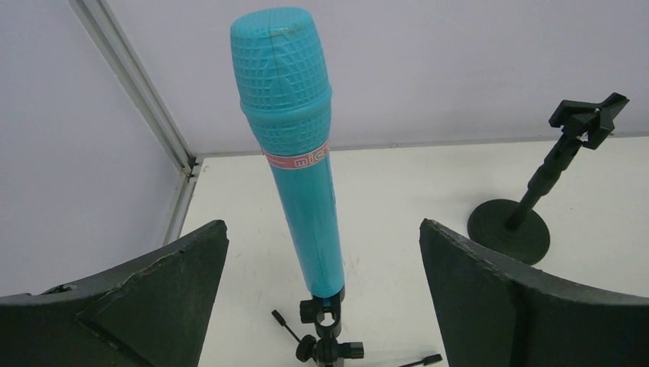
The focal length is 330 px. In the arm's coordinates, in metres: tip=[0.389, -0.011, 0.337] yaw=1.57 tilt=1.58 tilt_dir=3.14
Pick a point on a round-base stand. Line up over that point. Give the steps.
Round-base stand: pixel (521, 244)
Going straight down, the gripper lands at: (339, 327)
Error right in the image: about 0.252 m
Error up in the image: about 0.155 m
Image right, in the arm's axes = (cos(yaw), sin(yaw)) = (cos(1.57), sin(1.57)) = (0.001, 1.000)
Image up, in the arm's axes = (-sin(yaw), cos(yaw)) = (-1.000, 0.001)
Move = error right * image right + error up * image up = 0.252 * (0.001, 1.000) + 0.155 * (-1.000, 0.001) = (-0.155, 0.252) m
Target = tip + move = (0.389, -0.011) + (-0.155, 0.252) = (0.234, 0.241) m
Distance to move = sqrt((-0.155)^2 + 0.252^2) = 0.296 m
Lined up before the move (within 0.02 m)? 0.296 >= 0.02, so no
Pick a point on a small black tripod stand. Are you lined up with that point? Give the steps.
Small black tripod stand: pixel (507, 228)
Going straight down, the gripper lands at: (339, 327)
Error right in the image: about 0.240 m
Error up in the image: about 0.179 m
Image right, in the arm's axes = (cos(yaw), sin(yaw)) = (cos(1.57), sin(1.57)) = (0.001, 1.000)
Image up, in the arm's axes = (-sin(yaw), cos(yaw)) = (-1.000, 0.001)
Move = error right * image right + error up * image up = 0.240 * (0.001, 1.000) + 0.179 * (-1.000, 0.001) = (-0.179, 0.240) m
Target = tip + move = (0.389, -0.011) + (-0.179, 0.240) = (0.210, 0.229) m
Distance to move = sqrt((-0.179)^2 + 0.240^2) = 0.299 m
Lined up (within 0.02 m)? 0.299 >= 0.02, so no
